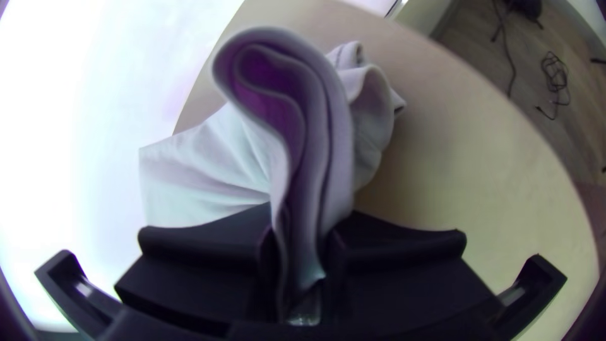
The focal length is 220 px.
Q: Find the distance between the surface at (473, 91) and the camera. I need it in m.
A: The camera is 0.080 m from the surface at (473, 91).
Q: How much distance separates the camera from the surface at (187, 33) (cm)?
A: I'd say 20.0 cm.
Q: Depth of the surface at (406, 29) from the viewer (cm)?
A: I'd estimate 10.0 cm.
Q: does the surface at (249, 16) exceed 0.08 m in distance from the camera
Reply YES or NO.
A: YES.
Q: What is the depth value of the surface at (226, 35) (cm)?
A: That's 19.1 cm.
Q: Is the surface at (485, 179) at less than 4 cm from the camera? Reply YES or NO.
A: NO.
